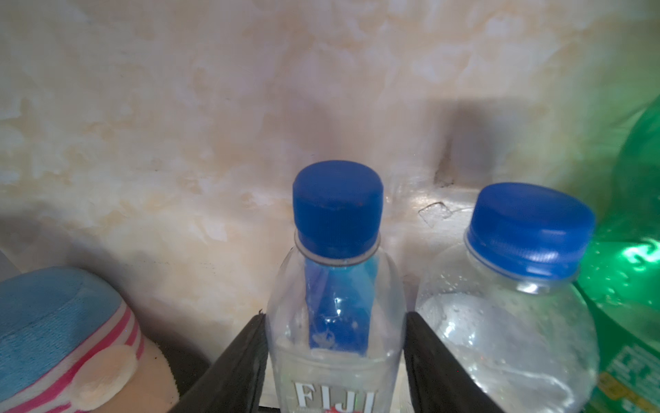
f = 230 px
I want to know how far the spot at column 286, row 187 is from the spot at column 438, row 380. Report lengths in cm. Answer in a sentence. The estimated distance from the spot at column 438, row 380 to the spot at column 286, row 187 is 8.4 cm.
Checking: how far is the spot at column 180, row 316 from my camera right now in cm? Answer in a sentence. The camera is separated from the spot at column 180, row 316 by 16.7 cm.
How far off is the spot at column 550, row 249 from whoever took this picture in cm? Answer in a sentence. From the lens, the spot at column 550, row 249 is about 6.1 cm away.
Camera distance of the spot at column 286, row 187 in cm? Answer in a sentence. From the lens, the spot at column 286, row 187 is about 10.6 cm away.
